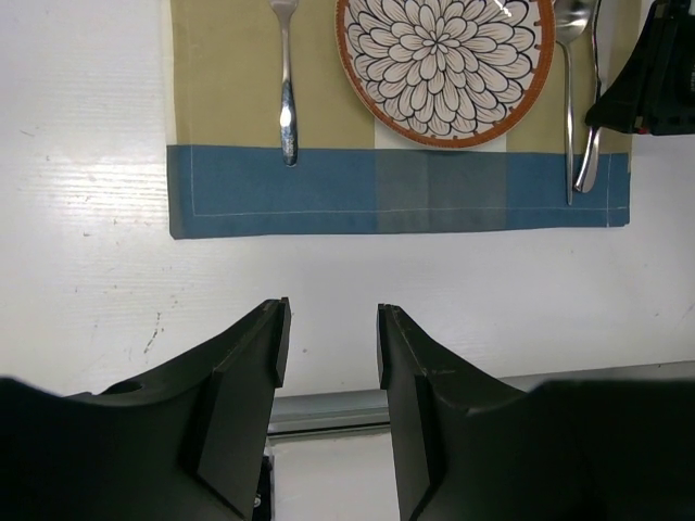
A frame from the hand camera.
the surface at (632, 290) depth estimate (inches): 18.9
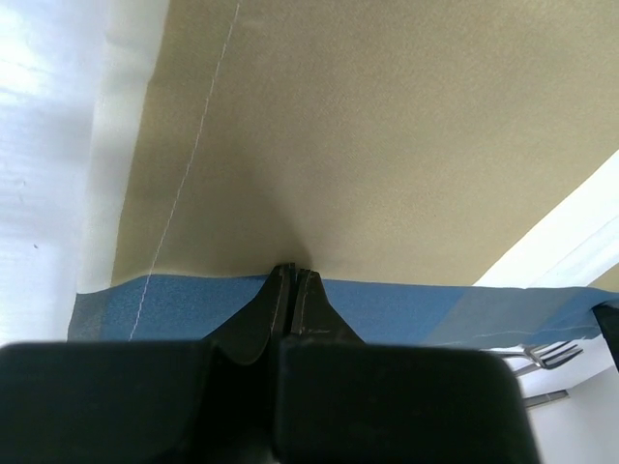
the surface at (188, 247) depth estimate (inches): 4.8
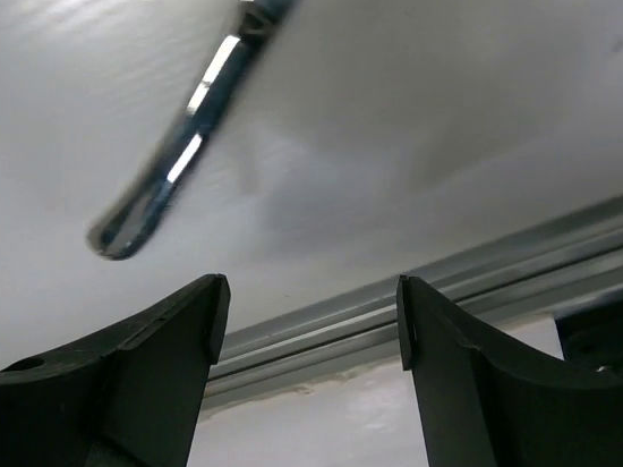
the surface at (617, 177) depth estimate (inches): 6.4
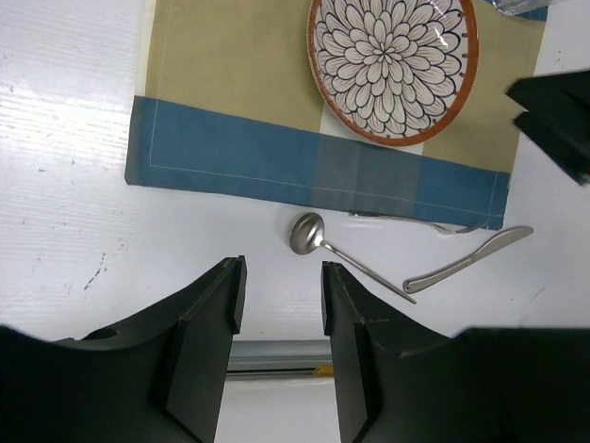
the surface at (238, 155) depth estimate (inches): 14.8
